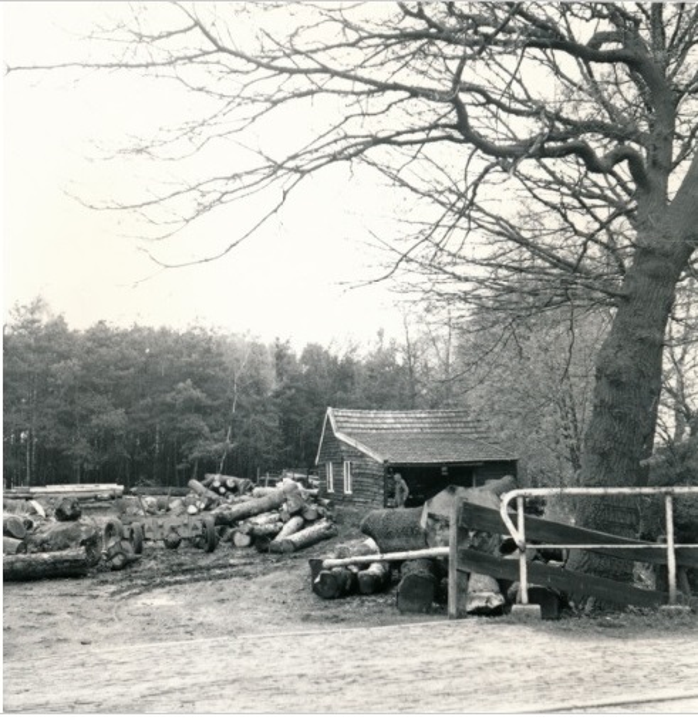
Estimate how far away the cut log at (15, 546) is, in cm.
1226.6
